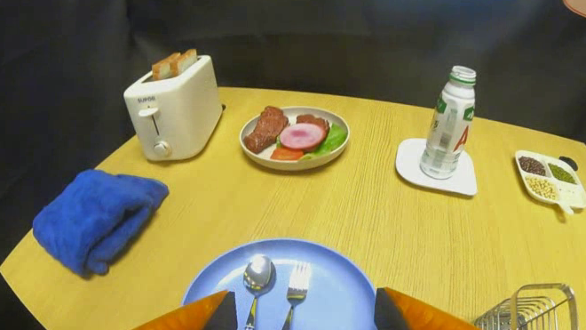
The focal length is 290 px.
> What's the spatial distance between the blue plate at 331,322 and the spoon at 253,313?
3.1 inches
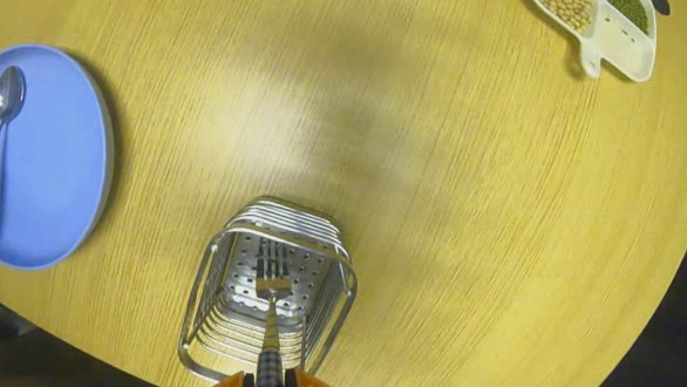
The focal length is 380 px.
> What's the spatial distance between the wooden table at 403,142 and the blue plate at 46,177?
11.3 inches
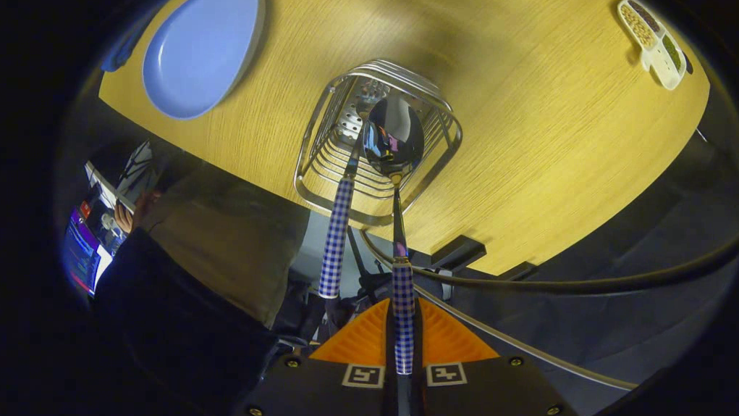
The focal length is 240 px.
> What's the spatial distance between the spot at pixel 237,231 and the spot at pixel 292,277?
51.0 inches
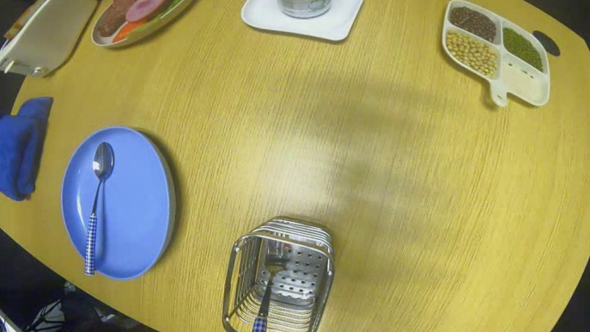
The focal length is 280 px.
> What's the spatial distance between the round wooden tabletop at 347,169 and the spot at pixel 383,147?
1.8 inches
